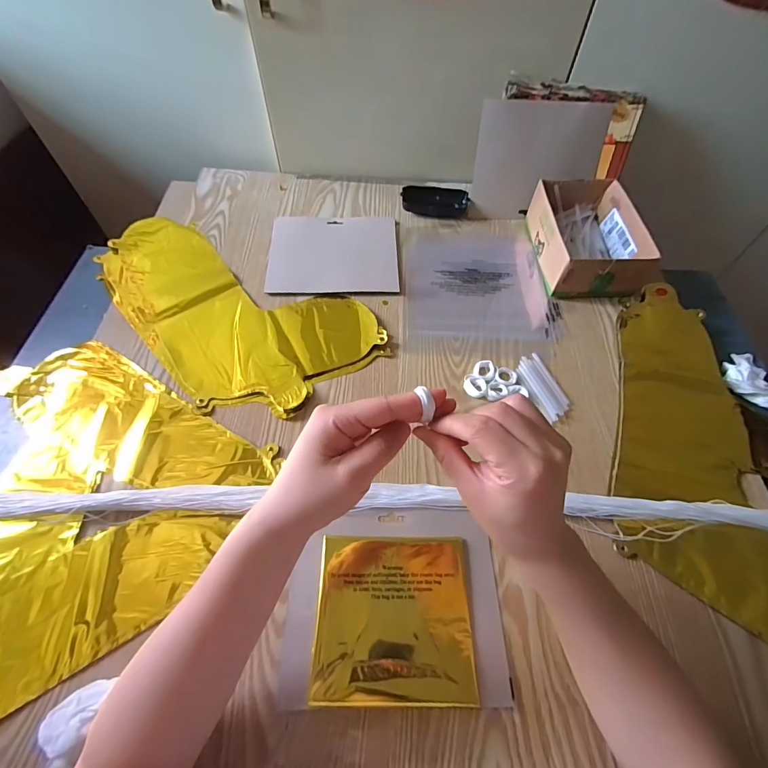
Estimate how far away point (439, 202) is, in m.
0.654
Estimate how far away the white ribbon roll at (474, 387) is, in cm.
48.7
